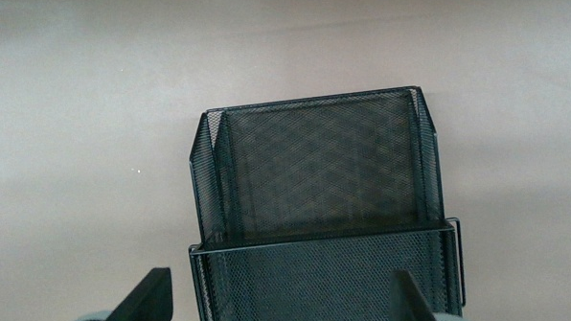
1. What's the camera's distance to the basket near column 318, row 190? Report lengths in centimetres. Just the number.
48.9
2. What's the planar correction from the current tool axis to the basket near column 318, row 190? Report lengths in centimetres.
right: 2.6 / down: 3.8
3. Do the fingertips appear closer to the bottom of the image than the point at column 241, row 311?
no
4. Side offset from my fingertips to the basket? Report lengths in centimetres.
right: 2.6
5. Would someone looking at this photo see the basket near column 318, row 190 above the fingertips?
yes
